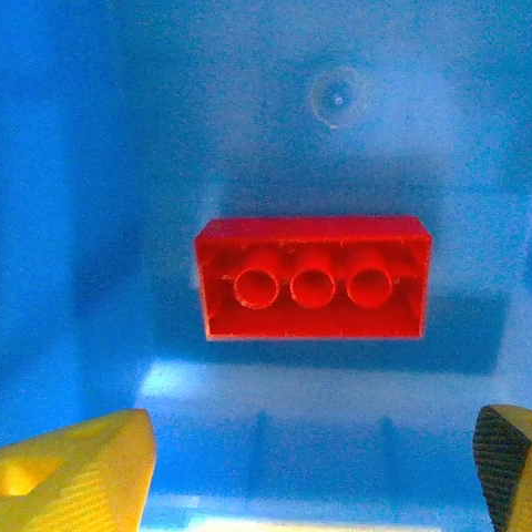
How far does the red lego sit to either side of the jaws?
Right 8 mm.
Teleop check: in the wrist view, should I jog up or down to line up with the red lego, and how far?
Up 16 mm.
How far does the arm still need to advance before the fingertips are even with the red lego?
40 mm.
